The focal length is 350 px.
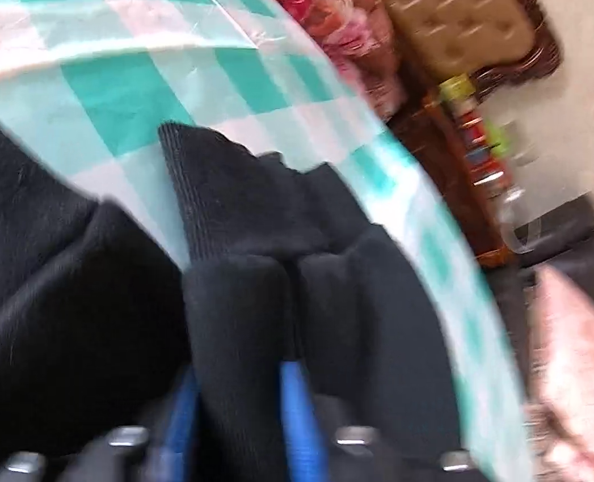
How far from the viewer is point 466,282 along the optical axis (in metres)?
0.43

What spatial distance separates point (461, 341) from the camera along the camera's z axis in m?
0.34

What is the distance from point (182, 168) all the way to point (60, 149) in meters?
0.05

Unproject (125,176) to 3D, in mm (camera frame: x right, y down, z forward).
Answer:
(-69, -28, 130)

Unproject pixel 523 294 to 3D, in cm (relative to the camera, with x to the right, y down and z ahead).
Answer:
(79.0, 15.1, 101.4)

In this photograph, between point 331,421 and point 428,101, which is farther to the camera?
point 428,101

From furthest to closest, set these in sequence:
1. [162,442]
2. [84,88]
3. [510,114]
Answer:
1. [510,114]
2. [84,88]
3. [162,442]

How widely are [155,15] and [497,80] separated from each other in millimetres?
1301

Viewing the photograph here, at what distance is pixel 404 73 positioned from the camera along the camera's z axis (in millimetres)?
1181

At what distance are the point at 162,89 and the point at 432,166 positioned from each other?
3.119 feet

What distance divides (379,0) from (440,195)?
67.8 cm

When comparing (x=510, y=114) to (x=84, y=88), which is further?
(x=510, y=114)

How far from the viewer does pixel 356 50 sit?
2.616 feet

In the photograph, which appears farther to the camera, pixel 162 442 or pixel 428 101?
pixel 428 101

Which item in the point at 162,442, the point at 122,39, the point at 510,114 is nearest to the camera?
the point at 162,442

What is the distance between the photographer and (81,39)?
0.14 metres

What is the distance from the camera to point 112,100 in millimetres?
138

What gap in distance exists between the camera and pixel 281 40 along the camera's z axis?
1.043ft

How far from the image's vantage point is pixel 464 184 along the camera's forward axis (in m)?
0.97

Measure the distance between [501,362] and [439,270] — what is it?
28.1cm

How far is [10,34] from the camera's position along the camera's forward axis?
10.5cm

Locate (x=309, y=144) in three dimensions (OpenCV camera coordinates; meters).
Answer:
(0.011, -0.074, 0.265)

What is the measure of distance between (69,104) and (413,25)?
1329 millimetres
